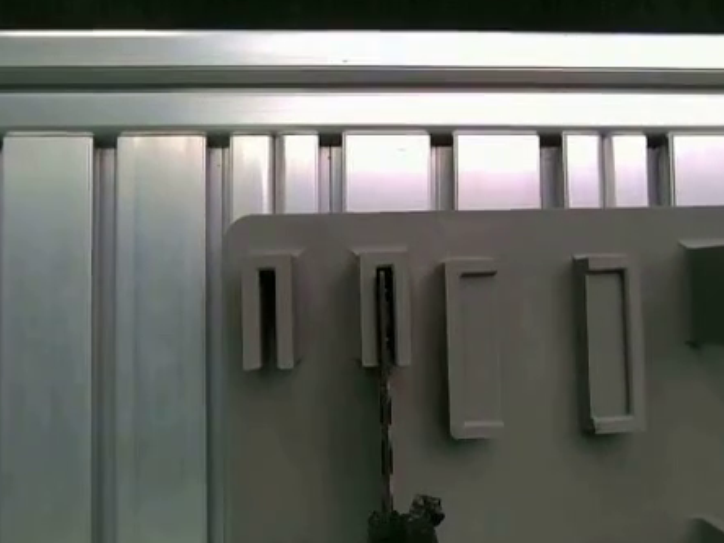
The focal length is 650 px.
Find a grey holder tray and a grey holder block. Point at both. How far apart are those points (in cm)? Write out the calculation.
Grey holder tray: pixel (609, 452), depth ~ 22.1 cm
Grey holder block: pixel (609, 315), depth ~ 21.4 cm
Difference in the image plane ~ 4.8 cm
Depth difference = 22.1 - 21.4 = 0.7 cm
Distance = sqrt(difference in the image plane**2 + depth difference**2) = sqrt(4.8**2 + 0.7**2) = 4.9 cm
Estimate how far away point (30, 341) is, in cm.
22.0
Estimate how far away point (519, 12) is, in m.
1.05
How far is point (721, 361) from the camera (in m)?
0.22
